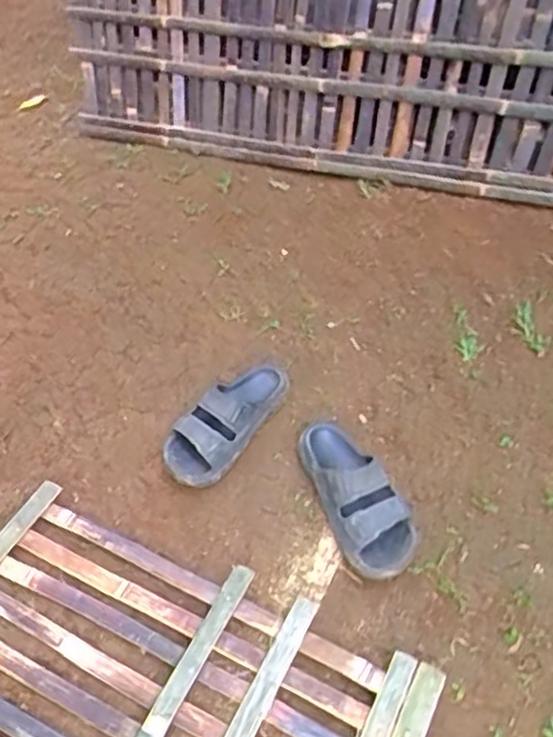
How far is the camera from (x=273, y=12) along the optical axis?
1704 millimetres

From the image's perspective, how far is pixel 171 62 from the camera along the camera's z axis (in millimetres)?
1783

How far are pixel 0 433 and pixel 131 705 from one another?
1.761ft

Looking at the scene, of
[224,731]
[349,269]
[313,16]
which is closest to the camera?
[224,731]

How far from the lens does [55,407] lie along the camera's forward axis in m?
1.176

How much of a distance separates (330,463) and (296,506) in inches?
3.44

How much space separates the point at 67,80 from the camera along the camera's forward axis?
89.95 inches

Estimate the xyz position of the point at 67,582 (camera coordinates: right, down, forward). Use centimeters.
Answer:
(-29.9, 30.6, 93.3)

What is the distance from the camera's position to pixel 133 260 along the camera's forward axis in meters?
1.474

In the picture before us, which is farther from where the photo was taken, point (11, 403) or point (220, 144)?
point (220, 144)

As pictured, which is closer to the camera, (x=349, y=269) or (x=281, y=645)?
(x=281, y=645)

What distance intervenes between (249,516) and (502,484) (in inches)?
16.01

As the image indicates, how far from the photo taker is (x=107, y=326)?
134.2cm

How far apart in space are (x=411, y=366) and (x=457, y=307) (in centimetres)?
20.6

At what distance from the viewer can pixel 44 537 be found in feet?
3.198

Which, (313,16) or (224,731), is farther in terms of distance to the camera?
(313,16)

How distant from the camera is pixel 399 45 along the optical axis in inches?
58.57

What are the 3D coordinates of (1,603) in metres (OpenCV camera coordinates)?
(-0.386, 0.330, 0.907)

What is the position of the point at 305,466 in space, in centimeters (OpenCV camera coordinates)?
(4.6, 15.8, 107.8)

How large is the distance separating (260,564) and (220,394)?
0.933 feet

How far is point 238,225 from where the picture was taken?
63.33 inches

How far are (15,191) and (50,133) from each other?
382mm

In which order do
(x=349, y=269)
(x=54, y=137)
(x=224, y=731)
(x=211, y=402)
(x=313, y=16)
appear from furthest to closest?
(x=54, y=137)
(x=313, y=16)
(x=349, y=269)
(x=211, y=402)
(x=224, y=731)
